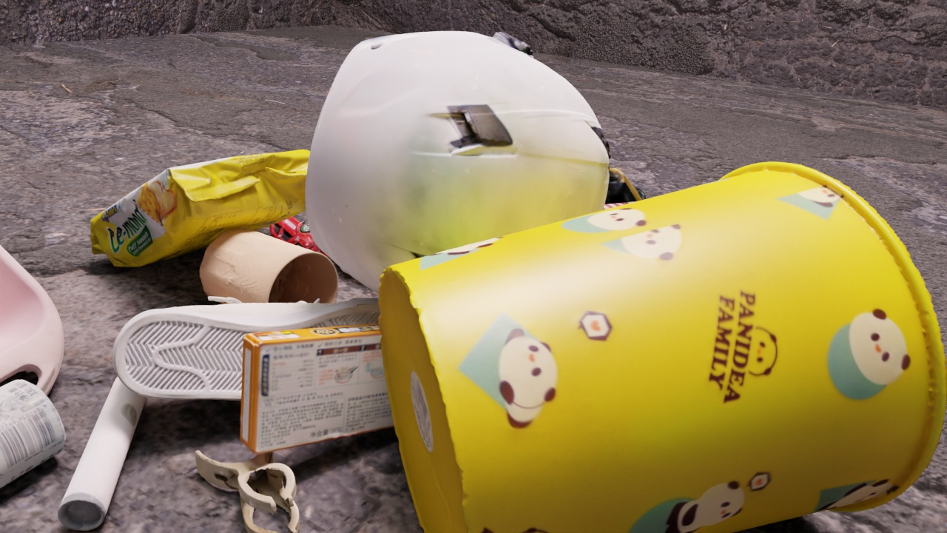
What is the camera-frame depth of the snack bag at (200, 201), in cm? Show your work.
Opposite edges: (91, 237), (306, 171)
True size across the view ≈ 23.5 cm
Apparent size = √((306 − 91)² + (237 − 171)²) = 225 px
Focal length ≈ 680 px
Depth = focal length × true size / apparent size = 680 × 23.5 / 225 = 71.0 cm
